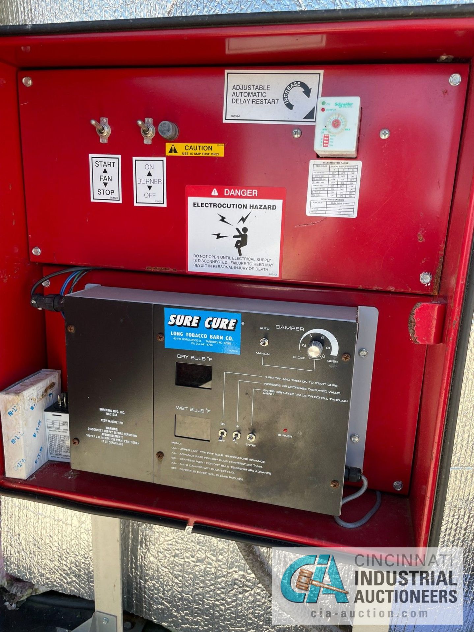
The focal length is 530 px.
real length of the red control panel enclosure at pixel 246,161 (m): 0.434
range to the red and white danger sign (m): 0.548
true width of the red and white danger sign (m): 0.099
